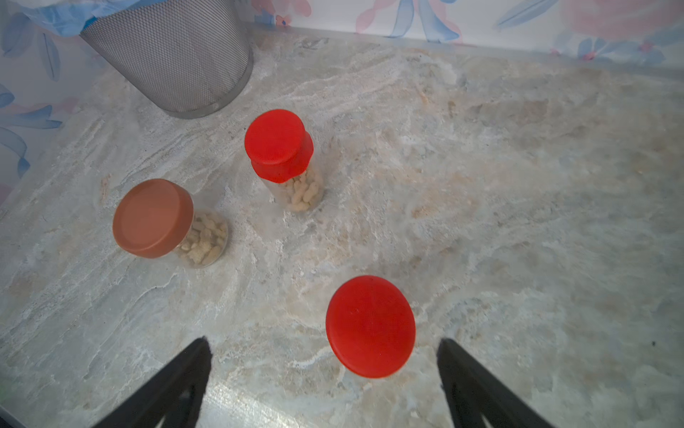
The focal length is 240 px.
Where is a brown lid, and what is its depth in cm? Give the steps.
Location: (153, 216)
Edges: (121, 201), (185, 235)
Apparent size = sqrt((185 - 121)^2 + (235 - 201)^2) = 72 px
Actual size ≈ 8.5 cm
Distance = focal length * actual size / apparent size = 240 * 8.5 / 72 = 28.3 cm
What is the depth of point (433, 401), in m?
0.26
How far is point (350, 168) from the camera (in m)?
0.37
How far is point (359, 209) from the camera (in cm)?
34.5
